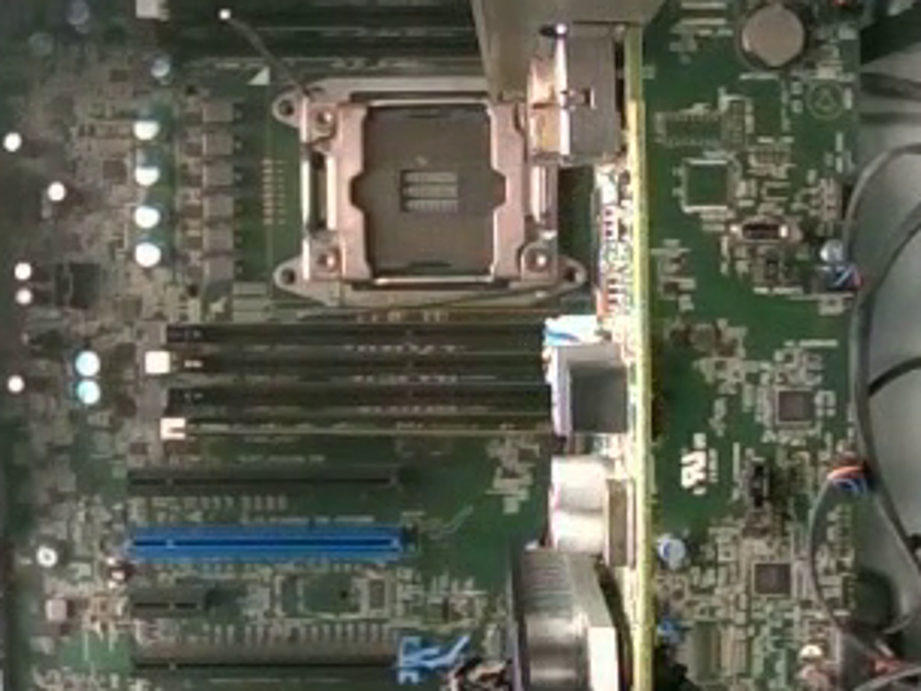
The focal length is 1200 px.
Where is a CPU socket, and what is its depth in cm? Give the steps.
Location: (425, 195)
Opposite edges: (304, 193), (555, 193)
Span in the image = 555 - 304 = 251 px
True span ≈ 8.2 cm
Depth = focal length · true span / span in the image = 1200 · 8.2 / 251 = 39.2 cm
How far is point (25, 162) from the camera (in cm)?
39.3
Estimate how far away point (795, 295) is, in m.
0.399
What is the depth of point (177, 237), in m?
0.395
